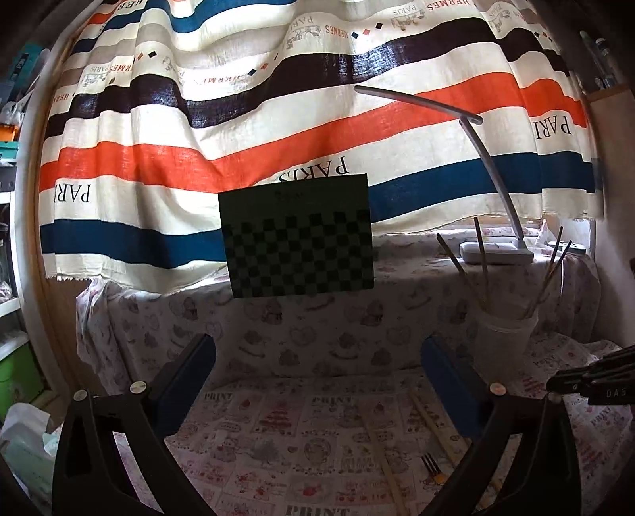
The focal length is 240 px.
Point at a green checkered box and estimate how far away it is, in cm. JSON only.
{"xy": [298, 234], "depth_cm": 26.9}
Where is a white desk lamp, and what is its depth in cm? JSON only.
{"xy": [496, 252], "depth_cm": 29.9}
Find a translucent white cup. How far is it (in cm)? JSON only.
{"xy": [505, 337], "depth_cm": 22.1}
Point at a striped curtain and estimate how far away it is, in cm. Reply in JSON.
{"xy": [278, 119], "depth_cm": 30.4}
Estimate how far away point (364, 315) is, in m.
0.311
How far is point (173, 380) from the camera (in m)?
0.068
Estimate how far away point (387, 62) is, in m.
0.320
